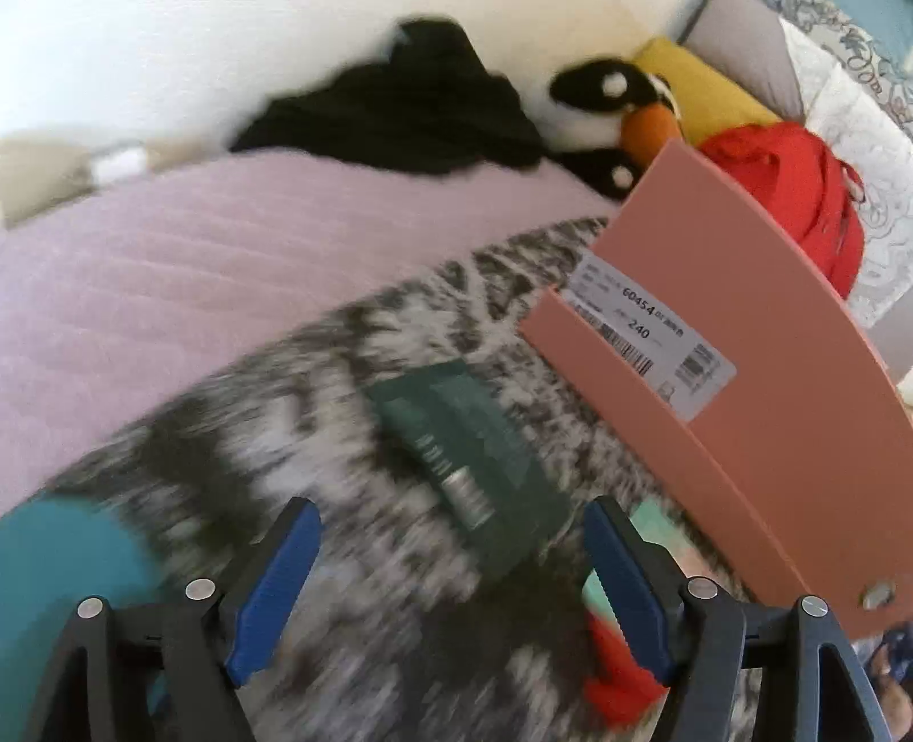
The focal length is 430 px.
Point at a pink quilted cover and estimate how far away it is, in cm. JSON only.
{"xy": [172, 257], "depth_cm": 16.8}
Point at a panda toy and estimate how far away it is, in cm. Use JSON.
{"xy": [605, 103], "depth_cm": 41.0}
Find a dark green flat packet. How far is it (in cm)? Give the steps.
Location: (474, 457)
Edge pixels: (411, 371), (536, 550)
Apparent span = sqrt((536 - 411)**2 + (550 - 371)**2) = 218 px
Physical span ~ 8.8 cm
Distance from the camera = focal length * physical span / apparent span = 430 * 8.8 / 218 = 17.4 cm
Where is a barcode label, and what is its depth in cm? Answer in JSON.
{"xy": [651, 337], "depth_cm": 18.0}
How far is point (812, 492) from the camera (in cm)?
14.7
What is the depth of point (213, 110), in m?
0.25
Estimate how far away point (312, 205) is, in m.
0.23
